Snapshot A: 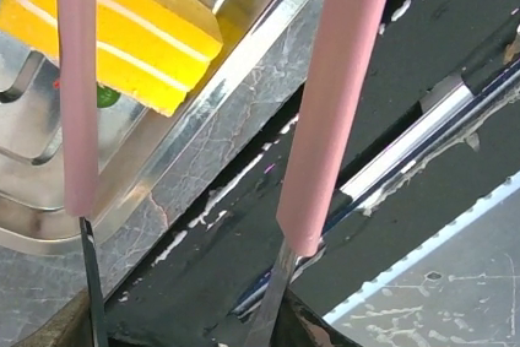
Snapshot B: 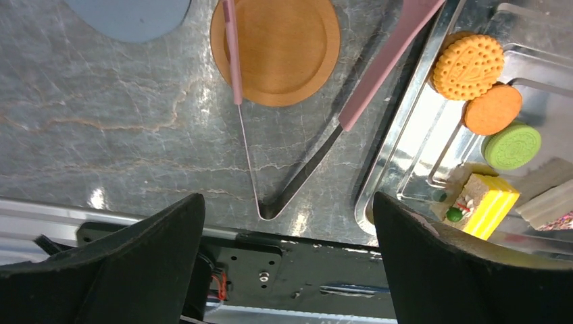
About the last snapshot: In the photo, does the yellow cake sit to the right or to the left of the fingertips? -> Right.
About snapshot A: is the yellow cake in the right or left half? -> Left.
